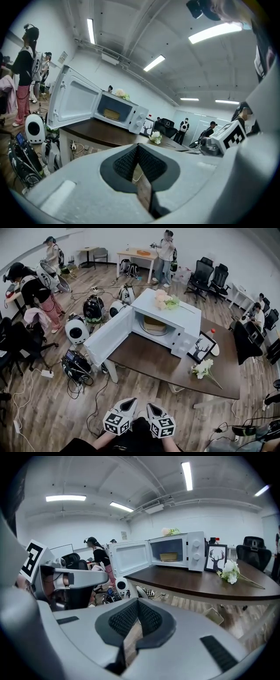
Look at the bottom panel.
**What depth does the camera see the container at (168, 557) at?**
About 0.6 m

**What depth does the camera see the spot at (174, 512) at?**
About 2.6 m

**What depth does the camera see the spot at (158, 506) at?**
About 2.6 m

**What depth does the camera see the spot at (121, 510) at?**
About 3.0 m

